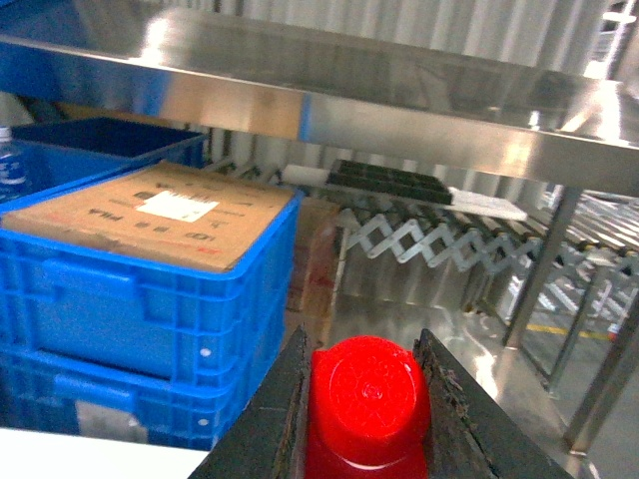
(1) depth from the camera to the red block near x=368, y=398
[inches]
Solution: About 3.3 inches.
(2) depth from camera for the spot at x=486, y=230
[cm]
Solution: About 141.7 centimetres.
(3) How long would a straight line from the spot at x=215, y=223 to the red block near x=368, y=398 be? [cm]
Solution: About 54.6 centimetres.
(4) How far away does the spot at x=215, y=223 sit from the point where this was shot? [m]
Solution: About 0.596 metres.
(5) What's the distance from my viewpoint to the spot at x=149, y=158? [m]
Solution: About 0.870 metres.
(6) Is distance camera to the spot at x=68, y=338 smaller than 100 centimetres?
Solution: Yes.
